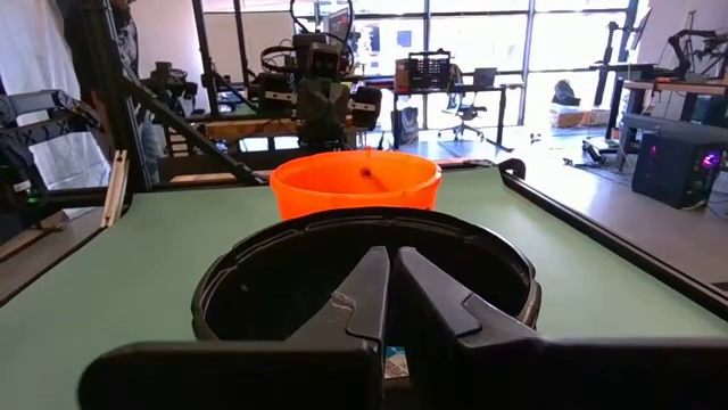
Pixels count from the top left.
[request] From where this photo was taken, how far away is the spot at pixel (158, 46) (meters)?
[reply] Approx. 3.184 m
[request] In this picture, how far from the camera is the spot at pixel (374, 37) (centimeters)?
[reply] Approx. 455.1 cm
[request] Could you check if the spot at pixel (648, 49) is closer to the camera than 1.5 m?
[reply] No
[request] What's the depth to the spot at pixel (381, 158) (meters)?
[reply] Approx. 0.473 m
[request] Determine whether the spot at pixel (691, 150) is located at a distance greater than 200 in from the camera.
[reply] No
